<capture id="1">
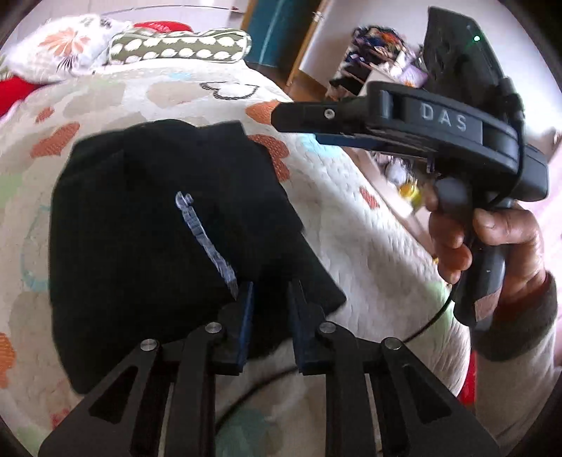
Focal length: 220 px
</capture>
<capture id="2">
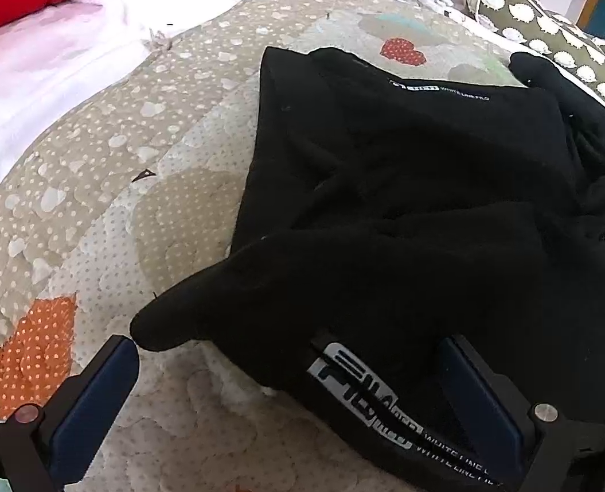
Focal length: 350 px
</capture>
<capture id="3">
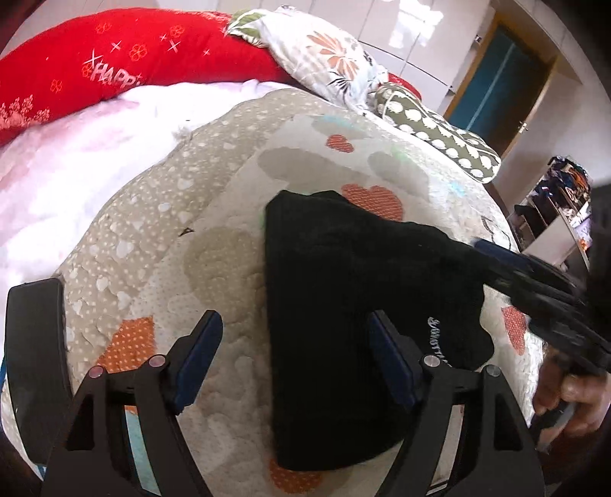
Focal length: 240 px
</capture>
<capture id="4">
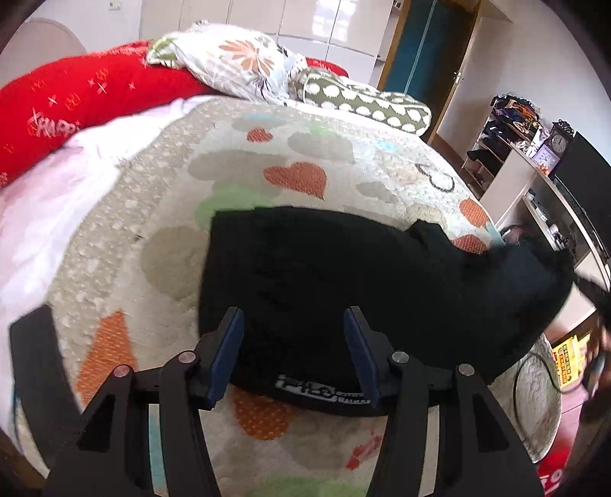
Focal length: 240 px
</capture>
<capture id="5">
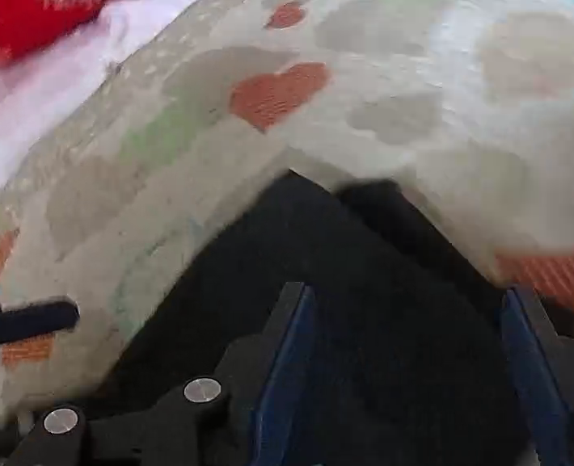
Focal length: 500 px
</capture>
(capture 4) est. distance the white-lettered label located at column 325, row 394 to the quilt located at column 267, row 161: 312 mm.
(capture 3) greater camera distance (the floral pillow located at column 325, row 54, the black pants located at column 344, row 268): The floral pillow.
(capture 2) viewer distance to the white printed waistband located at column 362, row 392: 113 mm.
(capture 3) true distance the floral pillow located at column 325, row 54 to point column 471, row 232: 494 mm.
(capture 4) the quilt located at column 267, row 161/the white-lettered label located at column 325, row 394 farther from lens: The quilt.
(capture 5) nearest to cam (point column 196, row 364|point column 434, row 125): Point column 196, row 364.
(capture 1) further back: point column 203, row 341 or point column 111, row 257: Point column 111, row 257.
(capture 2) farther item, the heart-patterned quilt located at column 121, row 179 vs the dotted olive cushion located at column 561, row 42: The dotted olive cushion.
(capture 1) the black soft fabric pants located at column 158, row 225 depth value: 116 mm.
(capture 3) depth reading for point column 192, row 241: 186 mm.
